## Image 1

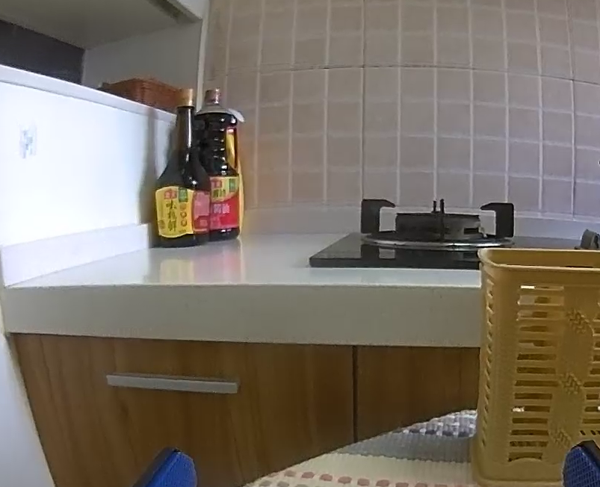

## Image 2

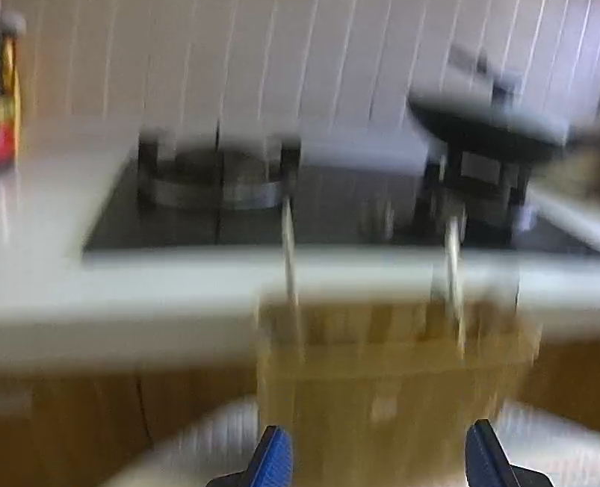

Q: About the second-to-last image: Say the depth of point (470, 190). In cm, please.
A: It's roughly 89 cm from the lens.
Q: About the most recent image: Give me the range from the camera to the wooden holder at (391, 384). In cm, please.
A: Approximately 25 cm.
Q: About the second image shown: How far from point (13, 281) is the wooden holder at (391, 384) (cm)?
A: Roughly 32 cm.
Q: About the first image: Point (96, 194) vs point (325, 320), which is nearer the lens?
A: That would be point (325, 320).
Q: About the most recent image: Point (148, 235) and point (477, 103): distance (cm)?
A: My estimate is 51 cm.
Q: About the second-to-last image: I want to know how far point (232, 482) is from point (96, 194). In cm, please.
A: It's about 45 cm.
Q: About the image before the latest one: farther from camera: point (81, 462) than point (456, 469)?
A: Yes.
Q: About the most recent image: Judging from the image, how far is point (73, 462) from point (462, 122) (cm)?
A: They're about 63 cm apart.
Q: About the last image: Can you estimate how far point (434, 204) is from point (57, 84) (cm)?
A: Looks like 71 cm.
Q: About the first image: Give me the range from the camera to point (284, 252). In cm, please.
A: Its depth is about 59 cm.
